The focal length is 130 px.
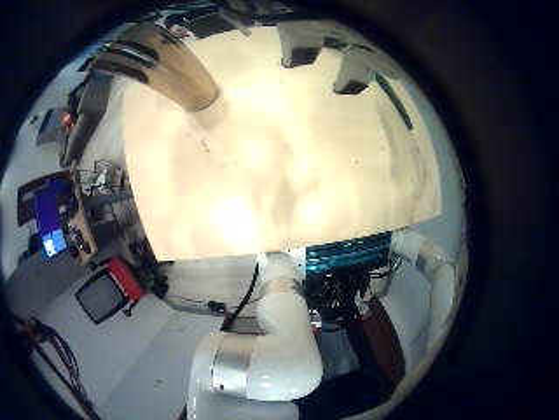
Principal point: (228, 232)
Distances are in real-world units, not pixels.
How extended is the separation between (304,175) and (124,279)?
1551mm

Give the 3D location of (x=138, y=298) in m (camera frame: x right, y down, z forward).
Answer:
(-0.926, 0.662, 1.058)

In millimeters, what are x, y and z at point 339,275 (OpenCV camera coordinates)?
(356, 139, 334)

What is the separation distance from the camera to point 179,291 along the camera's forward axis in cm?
153.4

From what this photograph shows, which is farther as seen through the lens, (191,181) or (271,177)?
(191,181)

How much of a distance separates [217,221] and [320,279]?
370 mm

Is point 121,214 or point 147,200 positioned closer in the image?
point 147,200

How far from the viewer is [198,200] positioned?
325 millimetres

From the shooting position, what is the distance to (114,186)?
40.23 inches

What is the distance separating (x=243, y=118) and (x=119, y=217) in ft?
6.32

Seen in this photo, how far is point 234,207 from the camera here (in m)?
0.31

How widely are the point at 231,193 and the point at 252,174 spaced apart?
0.07 m

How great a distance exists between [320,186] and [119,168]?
188.2cm

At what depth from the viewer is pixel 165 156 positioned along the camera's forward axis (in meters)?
0.30

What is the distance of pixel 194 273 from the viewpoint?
134.7 centimetres

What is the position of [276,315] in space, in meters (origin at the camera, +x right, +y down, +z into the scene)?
(0.071, 0.128, 0.173)

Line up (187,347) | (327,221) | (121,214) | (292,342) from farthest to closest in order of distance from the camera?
(121,214) > (187,347) > (327,221) > (292,342)

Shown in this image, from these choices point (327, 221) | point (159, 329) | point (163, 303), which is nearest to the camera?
point (327, 221)

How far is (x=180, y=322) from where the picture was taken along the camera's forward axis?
4.536 ft

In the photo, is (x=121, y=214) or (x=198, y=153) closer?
(x=198, y=153)

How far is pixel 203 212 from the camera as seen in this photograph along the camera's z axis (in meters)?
0.33

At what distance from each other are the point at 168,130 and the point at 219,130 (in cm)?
15.2

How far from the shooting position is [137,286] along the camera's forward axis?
104.4 cm
